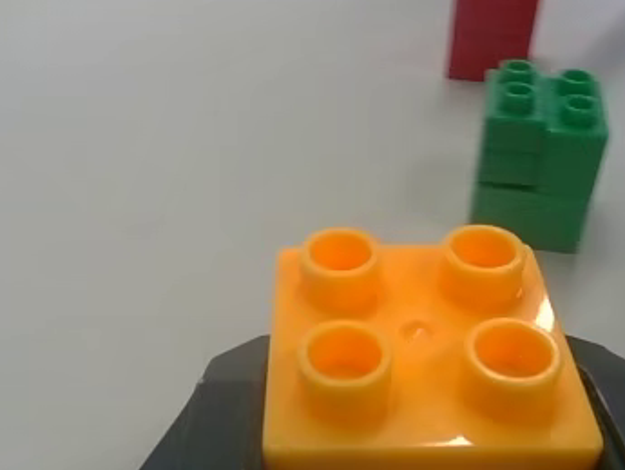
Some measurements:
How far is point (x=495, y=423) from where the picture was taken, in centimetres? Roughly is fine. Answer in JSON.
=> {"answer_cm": 7}
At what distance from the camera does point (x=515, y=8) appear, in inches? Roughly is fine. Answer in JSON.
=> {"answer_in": 10}
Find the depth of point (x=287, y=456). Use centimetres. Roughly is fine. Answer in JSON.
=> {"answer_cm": 7}
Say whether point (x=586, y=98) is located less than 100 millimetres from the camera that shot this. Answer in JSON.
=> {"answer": false}
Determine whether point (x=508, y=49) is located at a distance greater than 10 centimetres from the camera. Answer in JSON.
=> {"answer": true}
